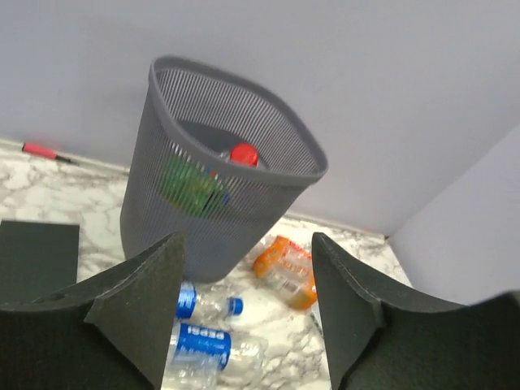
Input: how far forward must the claw go to be level with the blue label near (196, 339)
A) 9.3 cm
B) 5.2 cm
Output: B
Input: Can you confirm the blue label near (196, 339) lies to the right of the end effector?
A) Yes
B) No
Output: B
